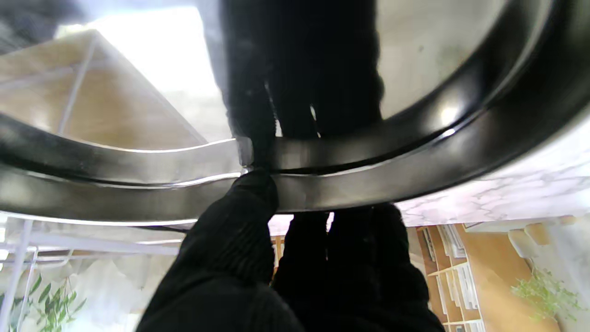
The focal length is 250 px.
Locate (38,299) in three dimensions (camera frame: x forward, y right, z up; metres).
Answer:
(0.741, -0.757, -0.370)

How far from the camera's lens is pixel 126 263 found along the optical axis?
737 mm

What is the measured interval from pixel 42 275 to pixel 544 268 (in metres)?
1.42

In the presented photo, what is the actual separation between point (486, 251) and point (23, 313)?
131.3cm

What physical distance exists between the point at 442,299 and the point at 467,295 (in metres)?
0.06

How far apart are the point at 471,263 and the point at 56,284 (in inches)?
46.05

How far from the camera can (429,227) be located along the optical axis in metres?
0.67

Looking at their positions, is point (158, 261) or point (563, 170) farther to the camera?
point (158, 261)

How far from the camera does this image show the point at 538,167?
158mm

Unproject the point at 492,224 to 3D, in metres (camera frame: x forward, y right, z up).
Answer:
(0.664, 0.539, -0.128)

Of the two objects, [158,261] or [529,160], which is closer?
[529,160]

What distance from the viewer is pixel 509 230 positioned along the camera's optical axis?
2.178 ft

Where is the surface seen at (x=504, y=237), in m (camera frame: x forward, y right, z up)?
(0.653, 0.564, -0.160)

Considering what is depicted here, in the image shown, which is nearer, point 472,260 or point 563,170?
point 563,170

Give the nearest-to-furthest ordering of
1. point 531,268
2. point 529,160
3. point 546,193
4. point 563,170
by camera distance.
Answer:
point 529,160
point 563,170
point 546,193
point 531,268

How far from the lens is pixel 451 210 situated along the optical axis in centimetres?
29.2

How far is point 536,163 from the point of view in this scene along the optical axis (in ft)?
0.50

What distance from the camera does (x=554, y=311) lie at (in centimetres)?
55.8

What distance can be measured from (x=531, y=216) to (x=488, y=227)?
35.1cm

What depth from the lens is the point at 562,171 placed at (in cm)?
16.7

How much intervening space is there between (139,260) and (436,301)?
0.81m

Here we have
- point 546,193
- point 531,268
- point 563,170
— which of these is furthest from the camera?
point 531,268

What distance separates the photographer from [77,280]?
742mm
